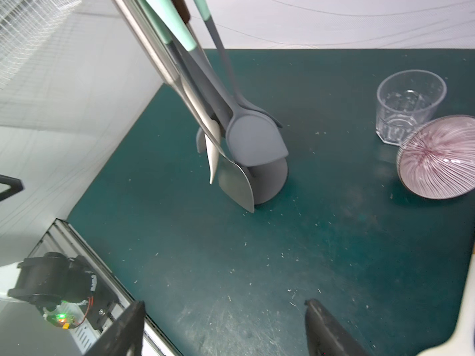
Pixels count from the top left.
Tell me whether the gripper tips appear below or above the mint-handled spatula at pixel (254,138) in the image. below
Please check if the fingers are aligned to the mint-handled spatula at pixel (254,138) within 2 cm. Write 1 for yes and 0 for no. 0
